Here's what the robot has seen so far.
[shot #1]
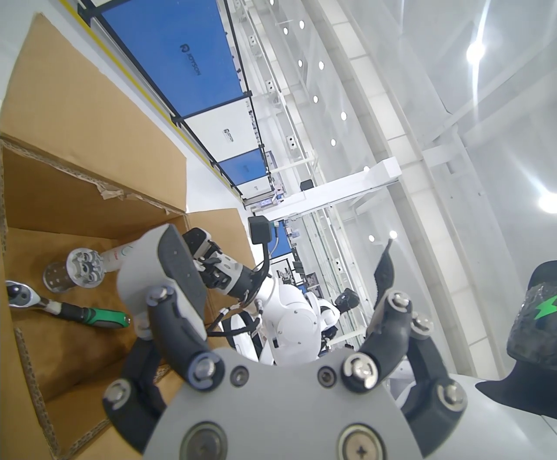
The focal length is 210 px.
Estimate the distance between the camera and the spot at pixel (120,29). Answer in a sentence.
From the viewpoint of this photo, the spot at pixel (120,29) is 1.64 m away.
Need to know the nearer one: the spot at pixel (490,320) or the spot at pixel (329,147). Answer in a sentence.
Of the spot at pixel (490,320) and the spot at pixel (329,147), nearest the camera position is the spot at pixel (490,320).
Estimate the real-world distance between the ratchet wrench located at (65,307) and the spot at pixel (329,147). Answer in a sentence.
The direct distance between the ratchet wrench located at (65,307) and the spot at pixel (329,147) works out to 7.64 m.
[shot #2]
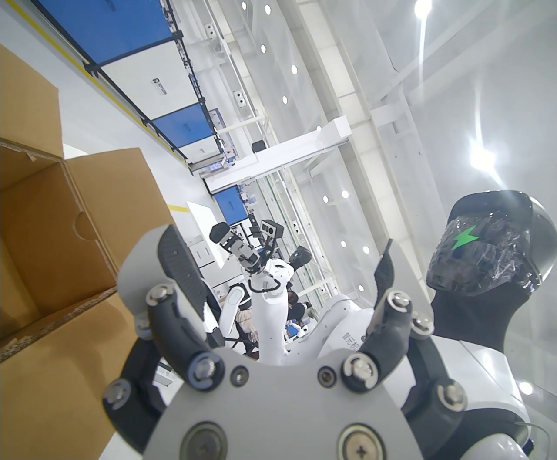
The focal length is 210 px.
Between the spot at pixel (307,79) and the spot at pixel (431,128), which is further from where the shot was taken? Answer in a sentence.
As for the spot at pixel (431,128) and the spot at pixel (307,79), the farther away is the spot at pixel (307,79).
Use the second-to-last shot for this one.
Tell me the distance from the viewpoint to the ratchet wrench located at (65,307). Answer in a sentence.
The camera is separated from the ratchet wrench located at (65,307) by 0.26 m.
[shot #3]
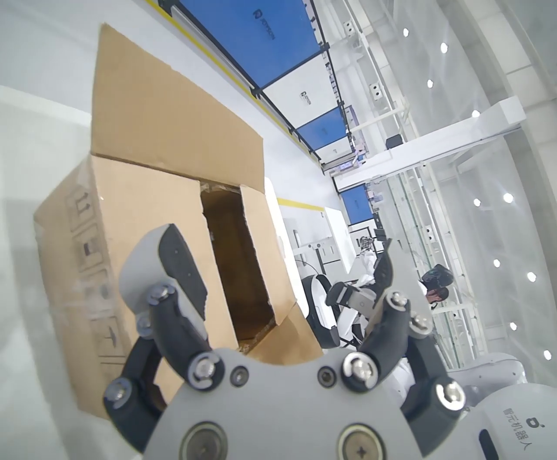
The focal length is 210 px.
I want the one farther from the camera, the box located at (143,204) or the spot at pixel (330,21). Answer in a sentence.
Of the box located at (143,204) and the spot at pixel (330,21), the more remote from the camera is the spot at pixel (330,21).
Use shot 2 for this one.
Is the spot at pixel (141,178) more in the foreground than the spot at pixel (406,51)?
yes
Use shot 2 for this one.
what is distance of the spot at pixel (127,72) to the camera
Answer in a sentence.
Seen from the camera, the spot at pixel (127,72) lies at a depth of 2.36 m.
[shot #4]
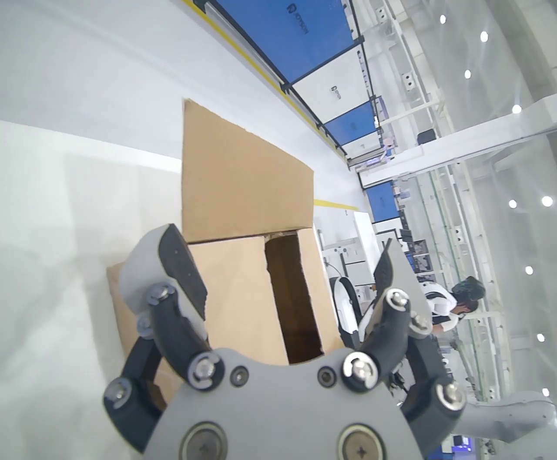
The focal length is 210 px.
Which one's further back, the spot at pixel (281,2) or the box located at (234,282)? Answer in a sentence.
Comparing the spot at pixel (281,2) with the box located at (234,282), the object at greater depth is the spot at pixel (281,2).
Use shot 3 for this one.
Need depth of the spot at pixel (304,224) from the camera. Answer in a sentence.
The spot at pixel (304,224) has a depth from the camera of 3.30 m.
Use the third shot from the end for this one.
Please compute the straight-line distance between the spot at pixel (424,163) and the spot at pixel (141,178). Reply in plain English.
Straight-line distance, the spot at pixel (424,163) to the spot at pixel (141,178): 5.46 m.
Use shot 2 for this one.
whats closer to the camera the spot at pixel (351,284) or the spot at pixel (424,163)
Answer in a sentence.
Of the two, the spot at pixel (351,284) and the spot at pixel (424,163), the one nearest the camera is the spot at pixel (424,163).
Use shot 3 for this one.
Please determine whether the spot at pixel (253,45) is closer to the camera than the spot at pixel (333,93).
yes
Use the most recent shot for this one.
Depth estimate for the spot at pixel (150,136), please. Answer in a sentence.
From the lens, the spot at pixel (150,136) is about 1.01 m away.
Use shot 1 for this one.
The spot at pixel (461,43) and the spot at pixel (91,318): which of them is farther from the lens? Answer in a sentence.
Comparing the spot at pixel (91,318) and the spot at pixel (461,43), the more distant object is the spot at pixel (461,43).
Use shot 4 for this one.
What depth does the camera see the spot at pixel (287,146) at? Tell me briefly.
The spot at pixel (287,146) sits 2.58 m from the camera.
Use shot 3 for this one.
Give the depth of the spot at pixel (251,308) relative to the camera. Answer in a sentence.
The image puts the spot at pixel (251,308) at a depth of 0.43 m.
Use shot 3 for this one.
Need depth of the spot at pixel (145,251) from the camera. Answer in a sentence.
The spot at pixel (145,251) appears at a camera distance of 0.09 m.
